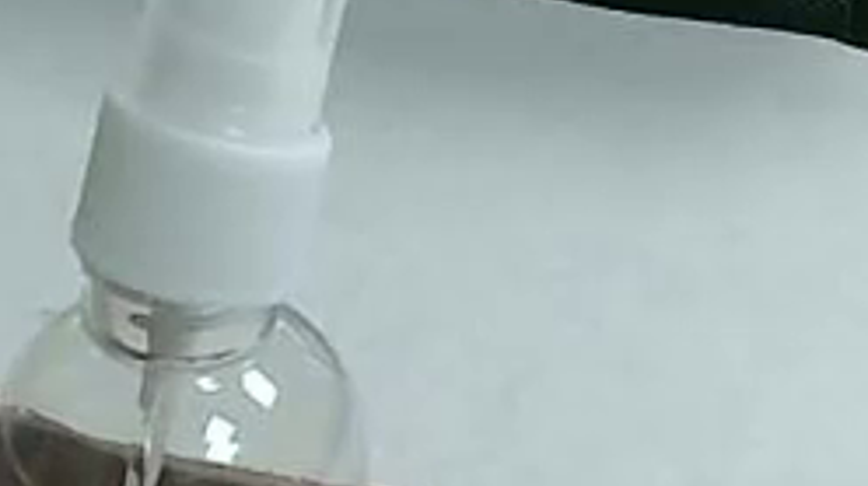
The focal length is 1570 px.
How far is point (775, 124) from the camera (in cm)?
41.5
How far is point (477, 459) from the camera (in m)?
0.304
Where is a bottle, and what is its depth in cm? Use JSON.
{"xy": [176, 463], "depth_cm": 15.9}
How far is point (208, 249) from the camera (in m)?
0.146
